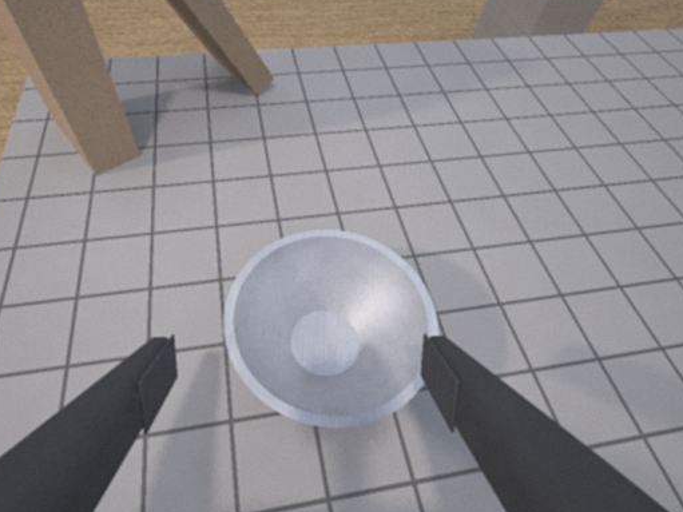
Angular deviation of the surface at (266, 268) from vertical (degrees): 30°
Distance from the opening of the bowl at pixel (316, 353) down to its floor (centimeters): 3 centimeters
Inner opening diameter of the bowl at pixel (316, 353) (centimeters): 8 centimeters
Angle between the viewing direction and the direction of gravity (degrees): 35°
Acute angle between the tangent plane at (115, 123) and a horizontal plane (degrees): 90°
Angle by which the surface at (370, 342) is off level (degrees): 45°
